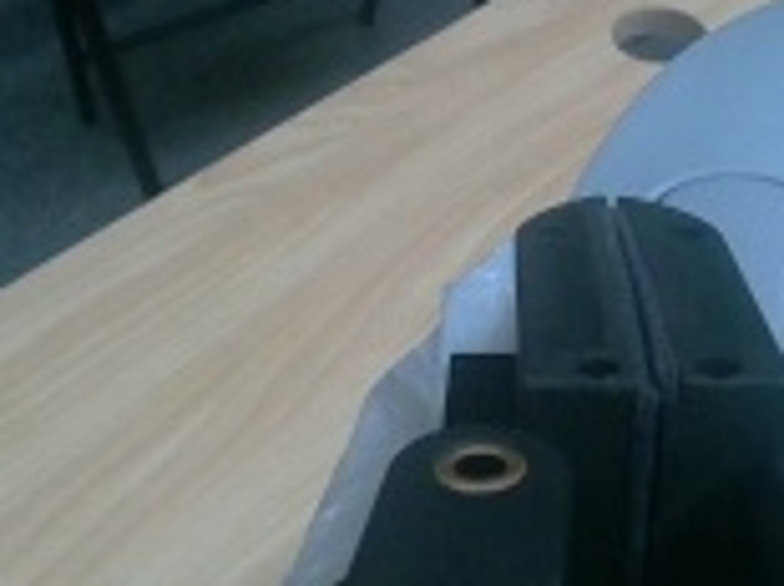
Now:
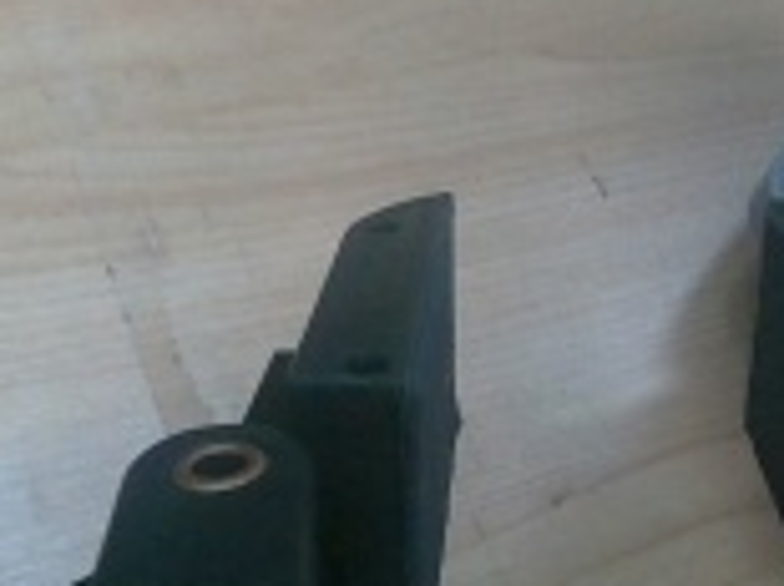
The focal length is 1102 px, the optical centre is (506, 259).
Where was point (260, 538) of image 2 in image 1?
on the gripper
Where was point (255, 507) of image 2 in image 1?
on the gripper
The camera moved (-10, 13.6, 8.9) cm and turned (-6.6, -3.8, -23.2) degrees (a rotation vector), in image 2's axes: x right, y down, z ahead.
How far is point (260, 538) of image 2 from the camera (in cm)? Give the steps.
In image 1: it moves with the camera, so can't triangulate
Estimated depth ≈ 6.3 cm
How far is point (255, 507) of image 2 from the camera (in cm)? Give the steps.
In image 1: it moves with the camera, so can't triangulate
Estimated depth ≈ 6.5 cm
